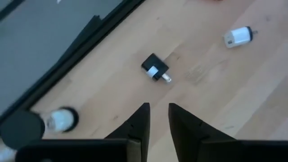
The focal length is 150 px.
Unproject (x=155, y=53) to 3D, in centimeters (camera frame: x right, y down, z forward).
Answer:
(1.9, -5.5, 27.5)

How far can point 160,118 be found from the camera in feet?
0.859

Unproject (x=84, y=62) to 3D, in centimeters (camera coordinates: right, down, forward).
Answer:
(-11.3, -3.8, 27.3)

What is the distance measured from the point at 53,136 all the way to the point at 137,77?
0.184 metres

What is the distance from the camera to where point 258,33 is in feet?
0.918

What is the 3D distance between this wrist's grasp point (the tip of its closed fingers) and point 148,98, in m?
0.156

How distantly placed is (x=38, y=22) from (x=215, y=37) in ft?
1.125

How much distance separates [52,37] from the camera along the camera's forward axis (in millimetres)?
276

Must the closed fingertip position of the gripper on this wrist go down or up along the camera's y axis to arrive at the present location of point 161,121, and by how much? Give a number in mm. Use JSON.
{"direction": "down", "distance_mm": 51}

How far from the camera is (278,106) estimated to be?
264 millimetres

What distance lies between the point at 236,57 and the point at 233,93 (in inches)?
2.72

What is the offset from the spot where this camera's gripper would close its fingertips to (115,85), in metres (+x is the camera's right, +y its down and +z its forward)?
(-0.065, -0.014, 0.159)

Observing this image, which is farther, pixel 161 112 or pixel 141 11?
pixel 141 11

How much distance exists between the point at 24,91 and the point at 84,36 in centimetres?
14.9

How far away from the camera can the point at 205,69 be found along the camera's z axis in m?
0.272

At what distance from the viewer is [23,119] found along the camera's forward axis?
0.257 meters

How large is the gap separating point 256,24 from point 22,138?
482 mm

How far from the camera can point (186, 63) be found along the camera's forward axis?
0.273 metres

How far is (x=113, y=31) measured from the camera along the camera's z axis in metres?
0.280

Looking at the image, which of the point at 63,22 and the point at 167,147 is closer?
the point at 167,147

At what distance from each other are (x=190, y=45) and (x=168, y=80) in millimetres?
84

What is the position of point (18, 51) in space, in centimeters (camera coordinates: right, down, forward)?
(-24.0, -5.9, 27.3)

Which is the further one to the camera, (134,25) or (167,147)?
(134,25)

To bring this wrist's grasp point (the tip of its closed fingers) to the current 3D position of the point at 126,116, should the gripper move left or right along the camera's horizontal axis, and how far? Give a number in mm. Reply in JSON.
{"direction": "left", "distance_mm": 44}

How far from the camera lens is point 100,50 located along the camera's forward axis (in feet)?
0.904
